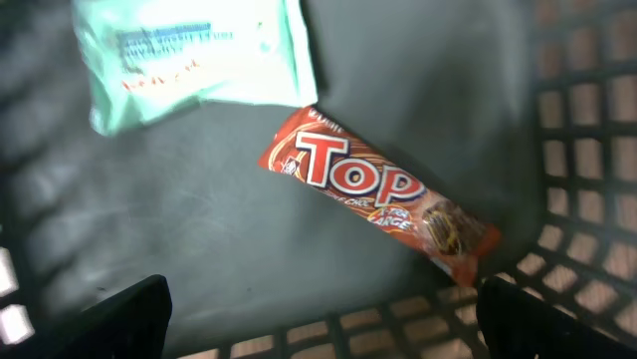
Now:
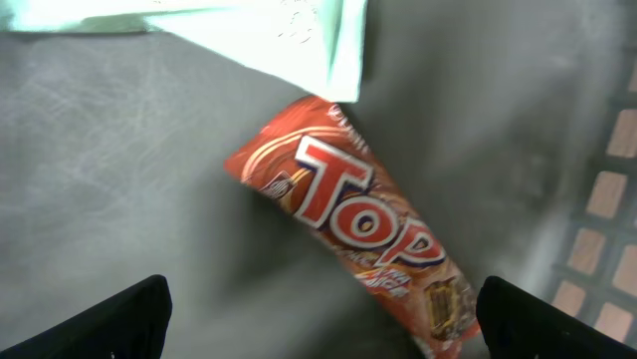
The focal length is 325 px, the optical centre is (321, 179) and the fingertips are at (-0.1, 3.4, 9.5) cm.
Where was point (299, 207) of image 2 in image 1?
[307, 176]
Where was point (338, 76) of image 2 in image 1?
[303, 89]
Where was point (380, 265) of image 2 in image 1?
[380, 206]
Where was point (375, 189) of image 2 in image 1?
[354, 152]
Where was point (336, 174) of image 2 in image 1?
[324, 149]
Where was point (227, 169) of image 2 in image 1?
[260, 165]
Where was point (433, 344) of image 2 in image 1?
[446, 260]
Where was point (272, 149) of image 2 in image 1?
[281, 146]
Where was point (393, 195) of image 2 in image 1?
[369, 154]
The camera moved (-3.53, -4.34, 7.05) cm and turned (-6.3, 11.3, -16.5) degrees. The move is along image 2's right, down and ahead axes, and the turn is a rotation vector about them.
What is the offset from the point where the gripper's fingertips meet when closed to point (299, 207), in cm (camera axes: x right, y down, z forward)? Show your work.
In image 1: (307, 176)
Lens distortion: small
With the camera's turn undone = (307, 176) rotated by (6.3, -11.3, 16.5) degrees = (249, 126)
Disparity in y = 126 − 207 = -81 px
Pixels from centre = 126 − 179 = -53 px
Depth = (focal length × move down − pixels from centre × move ahead) / disparity = (325 × (-4.34) − (-53) × 7.05) / (-81) = (-1410.5 − (-373.65)) / (-81) = -1036.85 / (-81) = 12.8 cm
Right of the camera = (x − centre x) × depth / focal length = (299 − 321) × 12.8 / 325 = -0.9 cm
Down from the camera = (y − centre y) × depth / focal length = (207 − 179) × 12.8 / 325 = 1.1 cm
Offset = (right, down, depth) − fingertips = (-0.9, 1.1, 12.8) − (-0.1, 3.4, 9.5) = (-0.8, -2.3, 3.3) cm
Would closing now pinch that exact spot? no
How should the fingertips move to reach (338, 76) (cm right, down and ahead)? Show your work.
In image 1: (303, 89)
Lens distortion: small
With the camera's turn undone = (303, 89) rotated by (6.3, -11.3, 16.5) degrees = (270, 36)
Disparity in x = 270 − 338 = -68 px
Pixels from centre = 270 − 321 = -51 px
Depth = (focal length × move right − pixels from centre × move ahead) / disparity = (325 × (-3.53) − (-51) × 7.05) / (-68) = (-1147.25 − (-359.55)) / (-68) = -787.7 / (-68) = 11.6 cm
Right of the camera = (x − centre x) × depth / focal length = (338 − 321) × 11.6 / 325 = 0.6 cm
Down from the camera = (y − centre y) × depth / focal length = (76 − 179) × 11.6 / 325 = -3.7 cm
Offset = (right, down, depth) − fingertips = (0.6, -3.7, 11.6) − (-0.1, 3.4, 9.5) = (0.7, -7.1, 2.1) cm
Would closing now pinch that exact spot? no
